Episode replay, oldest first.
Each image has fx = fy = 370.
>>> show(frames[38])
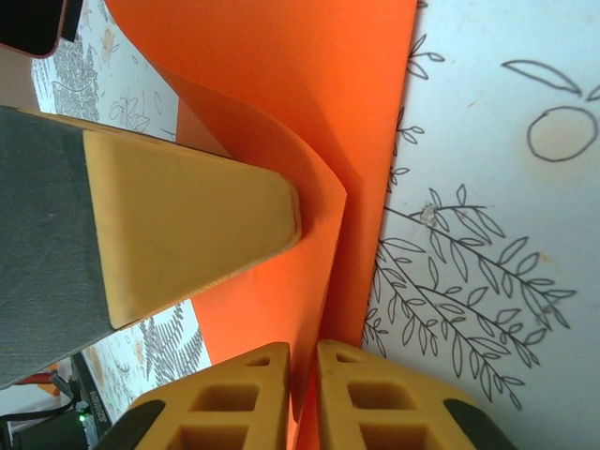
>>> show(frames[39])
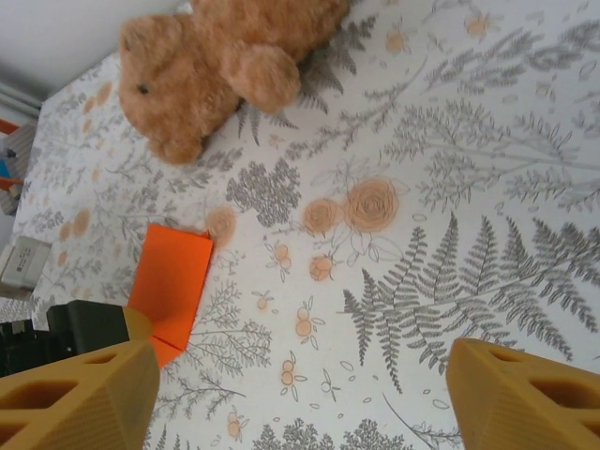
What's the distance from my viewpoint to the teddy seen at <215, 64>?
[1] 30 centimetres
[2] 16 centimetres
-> 1
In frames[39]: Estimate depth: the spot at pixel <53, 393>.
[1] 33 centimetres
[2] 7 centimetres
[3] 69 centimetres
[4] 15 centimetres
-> 2
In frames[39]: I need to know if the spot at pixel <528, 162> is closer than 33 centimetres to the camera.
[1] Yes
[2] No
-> 1
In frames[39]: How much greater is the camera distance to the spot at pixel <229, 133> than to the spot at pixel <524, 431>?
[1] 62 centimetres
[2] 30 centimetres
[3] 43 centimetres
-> 2
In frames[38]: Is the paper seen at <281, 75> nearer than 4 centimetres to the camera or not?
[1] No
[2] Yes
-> 1
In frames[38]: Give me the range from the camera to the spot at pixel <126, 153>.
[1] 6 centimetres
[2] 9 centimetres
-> 1
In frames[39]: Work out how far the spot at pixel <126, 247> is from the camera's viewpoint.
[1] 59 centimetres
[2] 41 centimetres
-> 2
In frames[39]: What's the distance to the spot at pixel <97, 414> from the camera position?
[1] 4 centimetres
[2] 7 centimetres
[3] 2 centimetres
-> 2
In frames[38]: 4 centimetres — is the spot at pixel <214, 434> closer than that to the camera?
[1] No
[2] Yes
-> 1
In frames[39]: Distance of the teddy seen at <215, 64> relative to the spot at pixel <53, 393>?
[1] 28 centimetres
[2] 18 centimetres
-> 1
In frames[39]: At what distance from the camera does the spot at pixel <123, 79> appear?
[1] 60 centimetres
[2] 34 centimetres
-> 2
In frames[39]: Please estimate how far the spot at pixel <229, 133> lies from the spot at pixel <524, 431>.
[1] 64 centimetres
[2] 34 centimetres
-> 2
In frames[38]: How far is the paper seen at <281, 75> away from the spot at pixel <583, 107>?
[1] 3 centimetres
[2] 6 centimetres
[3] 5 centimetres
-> 2
